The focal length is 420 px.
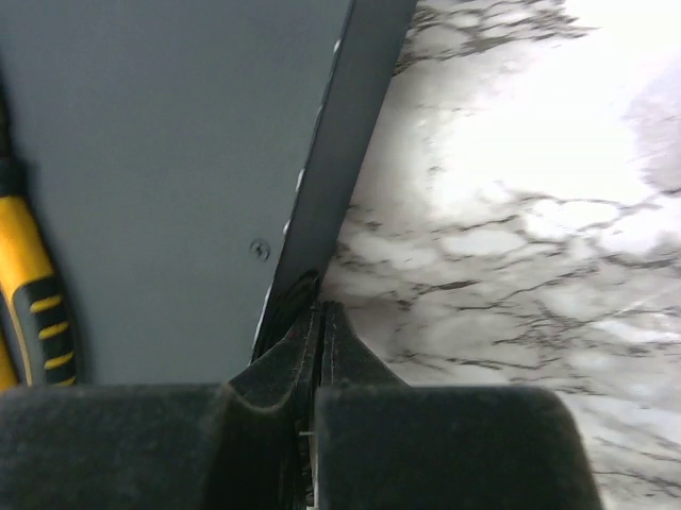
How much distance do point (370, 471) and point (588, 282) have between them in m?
0.11

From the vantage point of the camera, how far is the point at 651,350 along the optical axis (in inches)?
4.65

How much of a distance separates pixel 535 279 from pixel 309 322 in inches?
2.72

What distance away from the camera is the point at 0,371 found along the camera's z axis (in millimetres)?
156

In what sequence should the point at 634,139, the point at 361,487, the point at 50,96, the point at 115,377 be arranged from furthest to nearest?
the point at 115,377 → the point at 50,96 → the point at 634,139 → the point at 361,487

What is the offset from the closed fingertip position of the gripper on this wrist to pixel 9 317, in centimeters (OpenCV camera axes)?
(-11.8, 0.2, 0.3)

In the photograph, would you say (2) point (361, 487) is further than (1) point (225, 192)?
No

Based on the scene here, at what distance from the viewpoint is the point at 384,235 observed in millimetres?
140

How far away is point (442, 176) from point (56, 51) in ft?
0.40

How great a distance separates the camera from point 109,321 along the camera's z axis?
0.14 metres

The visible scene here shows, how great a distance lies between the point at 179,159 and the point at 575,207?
112 millimetres

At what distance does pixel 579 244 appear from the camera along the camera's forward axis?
0.12 m

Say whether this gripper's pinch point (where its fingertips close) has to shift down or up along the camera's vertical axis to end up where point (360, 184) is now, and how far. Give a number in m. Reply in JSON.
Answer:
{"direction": "up", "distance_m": 0.044}

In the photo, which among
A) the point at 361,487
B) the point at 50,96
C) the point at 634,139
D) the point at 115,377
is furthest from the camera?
the point at 115,377

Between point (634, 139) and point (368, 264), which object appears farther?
point (368, 264)

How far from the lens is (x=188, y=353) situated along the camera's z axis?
5.18 inches

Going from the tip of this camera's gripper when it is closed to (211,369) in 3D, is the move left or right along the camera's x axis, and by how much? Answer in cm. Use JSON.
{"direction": "left", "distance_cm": 3.6}

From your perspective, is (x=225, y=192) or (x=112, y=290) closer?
(x=225, y=192)

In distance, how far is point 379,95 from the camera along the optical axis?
0.404 ft

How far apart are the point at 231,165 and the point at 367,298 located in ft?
0.22

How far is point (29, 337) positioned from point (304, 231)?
105mm

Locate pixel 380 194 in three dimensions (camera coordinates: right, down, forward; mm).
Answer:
(12, -21, 137)

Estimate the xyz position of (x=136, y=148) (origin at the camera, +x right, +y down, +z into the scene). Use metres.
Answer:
(-0.061, -0.032, 0.121)

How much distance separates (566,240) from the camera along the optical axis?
0.12 metres

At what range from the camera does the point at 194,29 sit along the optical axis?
4.20 inches

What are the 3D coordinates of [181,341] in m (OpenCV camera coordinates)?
(-0.051, 0.027, 0.132)

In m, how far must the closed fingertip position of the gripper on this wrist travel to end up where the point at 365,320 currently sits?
0.01
